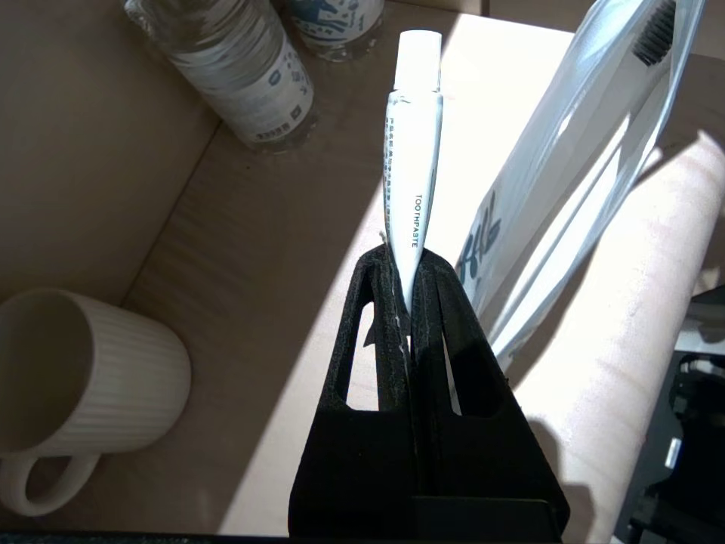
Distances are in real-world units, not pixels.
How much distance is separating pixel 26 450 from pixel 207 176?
22.5cm

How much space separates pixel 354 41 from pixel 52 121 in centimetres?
21.1

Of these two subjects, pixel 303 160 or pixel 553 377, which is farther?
pixel 303 160

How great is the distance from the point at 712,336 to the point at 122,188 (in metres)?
0.811

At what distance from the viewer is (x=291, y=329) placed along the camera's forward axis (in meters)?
0.333

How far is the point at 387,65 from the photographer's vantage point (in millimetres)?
377

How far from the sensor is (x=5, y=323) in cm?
27.9

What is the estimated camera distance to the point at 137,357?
0.283 meters

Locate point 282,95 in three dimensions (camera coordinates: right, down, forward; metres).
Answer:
(-0.052, -0.115, 0.321)

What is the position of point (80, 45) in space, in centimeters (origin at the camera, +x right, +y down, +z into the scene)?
(-16.2, -13.0, 28.1)

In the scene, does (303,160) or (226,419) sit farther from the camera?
(303,160)

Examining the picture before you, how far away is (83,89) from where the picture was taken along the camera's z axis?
291mm

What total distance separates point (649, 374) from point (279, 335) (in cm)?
22.8

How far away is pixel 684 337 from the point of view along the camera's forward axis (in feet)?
2.424

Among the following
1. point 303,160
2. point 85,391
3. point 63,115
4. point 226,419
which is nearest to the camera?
point 85,391

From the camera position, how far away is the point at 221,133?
1.305 ft

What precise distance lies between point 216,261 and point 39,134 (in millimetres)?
135

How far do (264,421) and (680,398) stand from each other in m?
0.717

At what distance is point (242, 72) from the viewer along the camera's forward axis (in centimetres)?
29.0

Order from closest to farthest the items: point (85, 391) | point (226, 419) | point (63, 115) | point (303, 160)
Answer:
point (85, 391), point (63, 115), point (226, 419), point (303, 160)

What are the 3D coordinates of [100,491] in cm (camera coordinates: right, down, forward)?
(-17.9, 15.0, 32.9)

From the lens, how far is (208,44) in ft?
0.878
